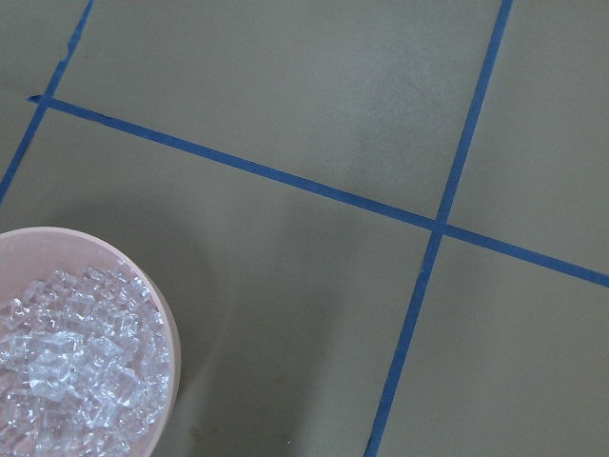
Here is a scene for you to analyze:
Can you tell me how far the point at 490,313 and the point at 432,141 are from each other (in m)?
0.165

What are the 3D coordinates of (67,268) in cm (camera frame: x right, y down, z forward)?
(-20.2, 3.5, 37.1)

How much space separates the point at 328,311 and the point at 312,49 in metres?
0.257

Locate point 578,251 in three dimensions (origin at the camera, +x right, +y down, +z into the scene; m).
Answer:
(0.242, 0.022, 0.391)

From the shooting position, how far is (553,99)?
418mm

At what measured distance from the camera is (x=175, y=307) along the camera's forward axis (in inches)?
15.55

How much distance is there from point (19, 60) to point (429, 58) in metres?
0.415

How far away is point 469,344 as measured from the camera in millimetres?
380

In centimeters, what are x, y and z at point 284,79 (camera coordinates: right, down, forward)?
(-2.1, -14.5, 43.2)

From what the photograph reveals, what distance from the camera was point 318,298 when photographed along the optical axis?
0.392 metres

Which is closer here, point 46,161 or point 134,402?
point 134,402

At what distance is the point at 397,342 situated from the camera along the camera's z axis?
383 millimetres

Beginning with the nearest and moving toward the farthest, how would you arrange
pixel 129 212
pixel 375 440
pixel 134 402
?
pixel 134 402 < pixel 375 440 < pixel 129 212

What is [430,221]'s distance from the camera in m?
0.401

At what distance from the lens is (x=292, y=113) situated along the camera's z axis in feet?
1.396

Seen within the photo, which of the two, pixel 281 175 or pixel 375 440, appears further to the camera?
pixel 281 175

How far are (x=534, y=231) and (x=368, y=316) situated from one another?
168 mm

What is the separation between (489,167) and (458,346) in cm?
16.6

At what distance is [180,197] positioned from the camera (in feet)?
1.358

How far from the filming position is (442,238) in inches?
15.65

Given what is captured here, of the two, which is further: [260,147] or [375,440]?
[260,147]

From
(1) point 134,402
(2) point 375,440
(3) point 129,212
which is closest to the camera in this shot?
(1) point 134,402

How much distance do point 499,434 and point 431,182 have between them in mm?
223
